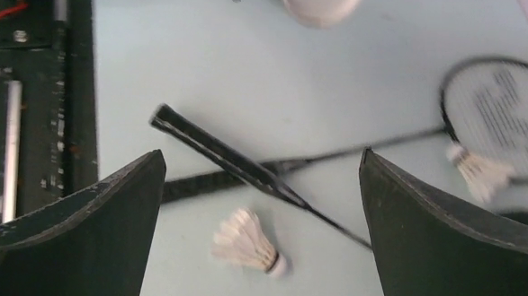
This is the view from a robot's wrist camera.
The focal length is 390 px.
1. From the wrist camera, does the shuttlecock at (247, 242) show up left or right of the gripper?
Left.
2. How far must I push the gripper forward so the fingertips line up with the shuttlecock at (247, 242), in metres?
0.083 metres.
